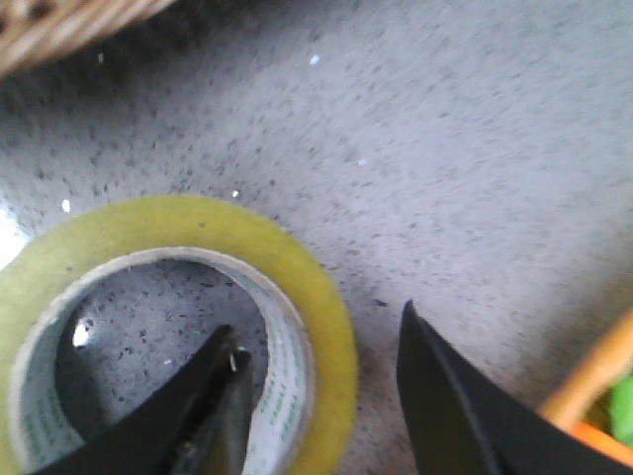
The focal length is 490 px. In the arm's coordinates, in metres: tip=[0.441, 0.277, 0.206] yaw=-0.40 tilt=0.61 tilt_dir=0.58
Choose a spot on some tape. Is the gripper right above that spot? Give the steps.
Tape: pixel (304, 411)
Where the gripper would land: (283, 345)
Error right in the picture ≈ 0.006 m
Error up in the picture ≈ -0.020 m
Picture right, in the arm's axes = (cos(yaw), sin(yaw)) = (cos(-0.40), sin(-0.40)) = (0.921, -0.389)
Picture up, in the arm's axes = (-sin(yaw), cos(yaw)) = (0.389, 0.921)
Move = error right × picture right + error up × picture up = 0.006 × (0.921, -0.389) + (-0.020) × (0.389, 0.921) = (-0.002, -0.021) m
Goal = tip + move = (0.441, 0.277) + (-0.002, -0.021) = (0.439, 0.256) m
Distance to move = √((-0.002)² + (-0.021)²) = 0.021 m
Lined up (within 0.02 m)? 0.021 ≥ 0.02, so no
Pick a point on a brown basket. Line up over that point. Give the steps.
Brown basket: pixel (41, 30)
Where the gripper would land: (283, 345)
Error right in the picture ≈ -0.064 m
Error up in the picture ≈ 0.075 m
Picture right, in the arm's axes = (cos(yaw), sin(yaw)) = (cos(-0.40), sin(-0.40)) = (0.921, -0.389)
Picture up, in the arm's axes = (-sin(yaw), cos(yaw)) = (0.389, 0.921)
Move = error right × picture right + error up × picture up = -0.064 × (0.921, -0.389) + 0.075 × (0.389, 0.921) = (-0.030, 0.094) m
Goal = tip + move = (0.441, 0.277) + (-0.030, 0.094) = (0.411, 0.371) m
Distance to move = √((-0.030)² + 0.094²) = 0.099 m
Lined up before moving (within 0.02 m)? 0.099 ≥ 0.02, so no
